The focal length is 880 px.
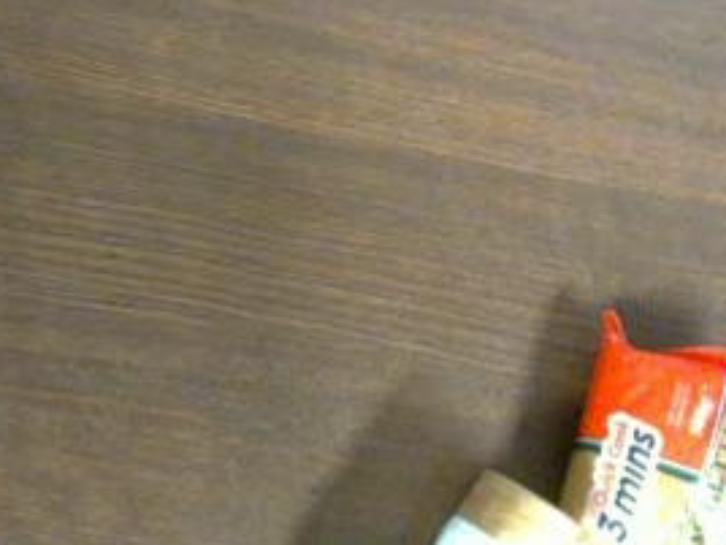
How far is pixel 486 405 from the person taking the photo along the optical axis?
1.464ft

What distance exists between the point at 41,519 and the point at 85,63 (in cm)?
22.4

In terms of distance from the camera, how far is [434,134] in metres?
0.47

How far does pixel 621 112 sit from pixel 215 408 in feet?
0.87

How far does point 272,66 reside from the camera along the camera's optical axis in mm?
455

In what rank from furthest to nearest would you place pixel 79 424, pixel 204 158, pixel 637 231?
pixel 637 231 → pixel 204 158 → pixel 79 424

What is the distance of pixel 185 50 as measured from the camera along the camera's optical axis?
446 millimetres

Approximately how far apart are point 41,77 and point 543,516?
31.4cm

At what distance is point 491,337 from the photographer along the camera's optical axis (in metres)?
0.45

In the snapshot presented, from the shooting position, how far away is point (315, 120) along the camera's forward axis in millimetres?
454

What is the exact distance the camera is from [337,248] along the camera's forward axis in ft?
1.46

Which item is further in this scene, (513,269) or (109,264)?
(513,269)

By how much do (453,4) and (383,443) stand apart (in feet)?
0.76

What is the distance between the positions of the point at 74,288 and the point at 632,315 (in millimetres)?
282

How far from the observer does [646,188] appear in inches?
19.26

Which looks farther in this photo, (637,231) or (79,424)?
(637,231)

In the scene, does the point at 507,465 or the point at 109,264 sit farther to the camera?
the point at 507,465

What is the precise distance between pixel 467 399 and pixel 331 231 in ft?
0.35

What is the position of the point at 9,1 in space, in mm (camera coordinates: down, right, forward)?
(-137, -178, 430)

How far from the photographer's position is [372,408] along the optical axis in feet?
1.42

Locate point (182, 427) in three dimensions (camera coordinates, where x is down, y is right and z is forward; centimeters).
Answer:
(7.4, -8.6, 40.9)

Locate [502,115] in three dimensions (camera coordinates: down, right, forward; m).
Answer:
(-0.081, 0.070, 0.479)

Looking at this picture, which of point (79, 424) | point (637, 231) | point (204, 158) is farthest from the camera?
point (637, 231)
